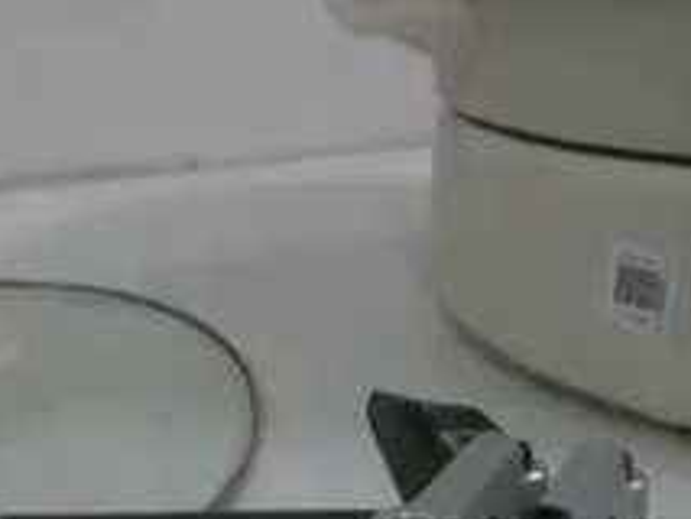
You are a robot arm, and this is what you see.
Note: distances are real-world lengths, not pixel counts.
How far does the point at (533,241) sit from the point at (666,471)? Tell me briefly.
Approximately 0.077 meters.
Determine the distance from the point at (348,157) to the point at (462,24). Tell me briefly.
My estimate is 0.380 meters.
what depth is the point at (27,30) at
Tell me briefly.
The point at (27,30) sits about 0.685 meters away.
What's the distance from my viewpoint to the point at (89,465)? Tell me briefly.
I'd say 0.362 meters.
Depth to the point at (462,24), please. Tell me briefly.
I'd estimate 0.363 meters.
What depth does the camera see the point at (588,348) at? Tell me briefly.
Approximately 0.360 meters.
